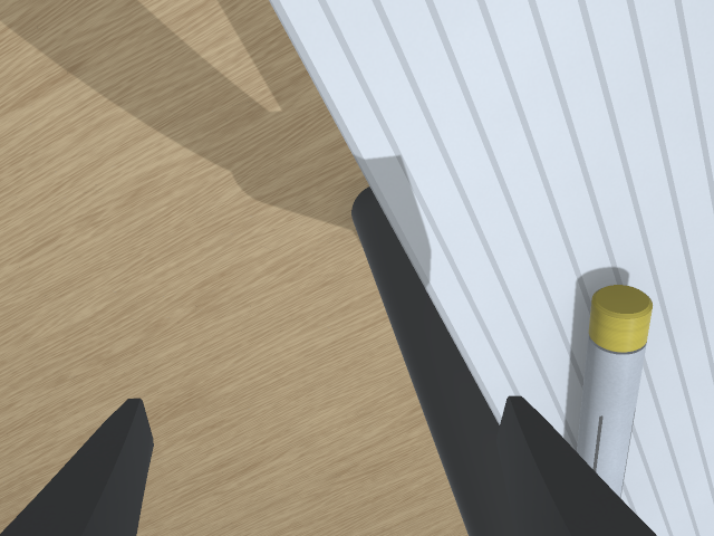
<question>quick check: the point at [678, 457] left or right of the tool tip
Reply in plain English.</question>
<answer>right</answer>
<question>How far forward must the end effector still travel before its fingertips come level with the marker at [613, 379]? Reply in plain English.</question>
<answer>0.026m forward.</answer>
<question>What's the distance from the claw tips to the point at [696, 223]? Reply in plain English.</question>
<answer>It's 0.118m.</answer>
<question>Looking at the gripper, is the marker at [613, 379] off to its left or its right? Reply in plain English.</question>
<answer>Right, that's it.</answer>
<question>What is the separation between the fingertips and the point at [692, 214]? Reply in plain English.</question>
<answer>Close to 0.116m.</answer>
